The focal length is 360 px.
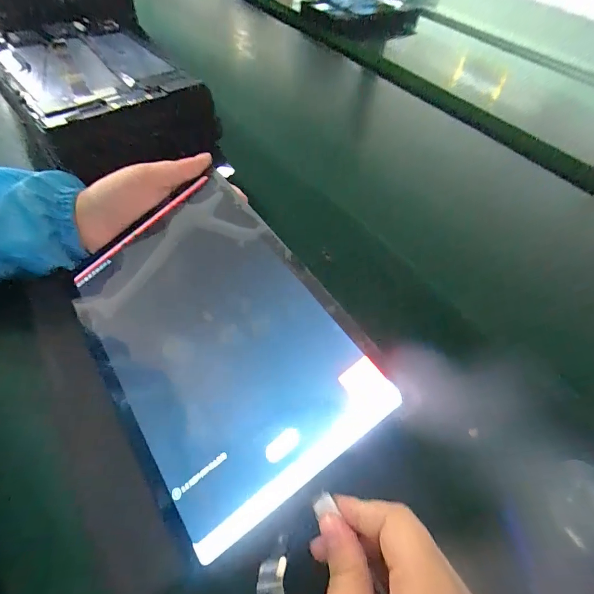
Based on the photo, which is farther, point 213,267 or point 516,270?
point 516,270

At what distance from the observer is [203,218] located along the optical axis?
275 mm

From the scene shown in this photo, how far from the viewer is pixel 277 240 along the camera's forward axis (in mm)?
248

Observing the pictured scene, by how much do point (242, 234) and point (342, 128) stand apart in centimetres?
112.6

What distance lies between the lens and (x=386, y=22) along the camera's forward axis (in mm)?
795

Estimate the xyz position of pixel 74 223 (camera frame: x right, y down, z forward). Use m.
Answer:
(-0.172, -0.057, 0.278)

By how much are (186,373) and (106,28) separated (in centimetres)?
43.8

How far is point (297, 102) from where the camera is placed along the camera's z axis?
1216 mm

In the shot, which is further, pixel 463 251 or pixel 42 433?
pixel 463 251

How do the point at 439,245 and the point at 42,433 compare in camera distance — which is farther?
the point at 439,245

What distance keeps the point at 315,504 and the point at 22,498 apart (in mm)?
179

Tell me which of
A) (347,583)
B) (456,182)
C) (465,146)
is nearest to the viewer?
(347,583)

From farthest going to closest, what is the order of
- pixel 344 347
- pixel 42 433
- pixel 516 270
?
pixel 516 270, pixel 42 433, pixel 344 347

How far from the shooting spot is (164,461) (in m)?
0.210

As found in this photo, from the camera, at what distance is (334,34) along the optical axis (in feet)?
2.590

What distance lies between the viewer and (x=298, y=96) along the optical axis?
1.173 meters

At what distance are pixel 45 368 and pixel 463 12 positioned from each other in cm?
140.6

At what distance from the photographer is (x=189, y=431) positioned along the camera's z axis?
0.216m

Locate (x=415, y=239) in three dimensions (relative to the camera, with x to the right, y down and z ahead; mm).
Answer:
(300, -146, 905)

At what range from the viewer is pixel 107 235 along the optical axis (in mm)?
287

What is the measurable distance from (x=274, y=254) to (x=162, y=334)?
9.6 cm

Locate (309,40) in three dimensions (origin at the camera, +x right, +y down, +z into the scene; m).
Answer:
(0.029, -0.588, 0.818)

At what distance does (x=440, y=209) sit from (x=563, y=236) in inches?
10.39
